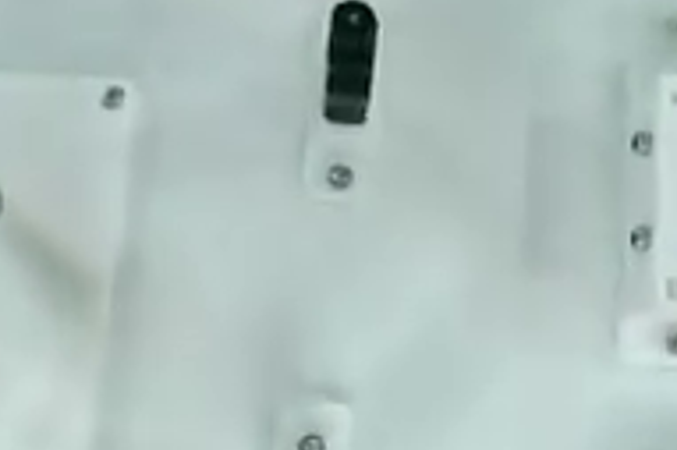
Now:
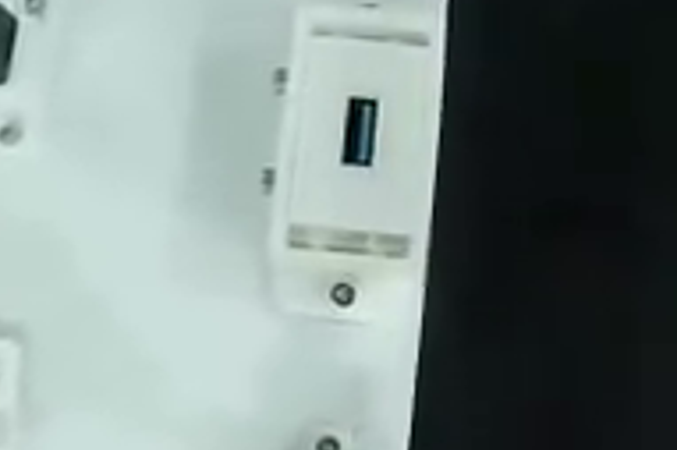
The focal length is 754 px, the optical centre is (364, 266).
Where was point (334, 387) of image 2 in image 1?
[662, 431]
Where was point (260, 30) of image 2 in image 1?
[586, 92]
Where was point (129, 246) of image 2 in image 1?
[474, 300]
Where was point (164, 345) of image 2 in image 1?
[512, 398]
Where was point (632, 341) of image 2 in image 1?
out of view
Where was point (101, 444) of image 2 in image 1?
out of view
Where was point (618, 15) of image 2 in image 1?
out of view
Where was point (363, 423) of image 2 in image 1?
out of view
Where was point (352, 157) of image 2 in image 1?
out of view
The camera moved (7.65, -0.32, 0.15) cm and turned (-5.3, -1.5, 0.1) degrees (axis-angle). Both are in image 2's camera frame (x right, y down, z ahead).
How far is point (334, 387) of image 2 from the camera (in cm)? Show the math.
Same point in image 1: (662, 431)
Lens distortion: too large to triangulate
Depth: about 15.3 cm
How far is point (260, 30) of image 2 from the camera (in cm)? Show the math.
Same point in image 1: (586, 92)
Lens distortion: too large to triangulate
Depth: about 15.6 cm
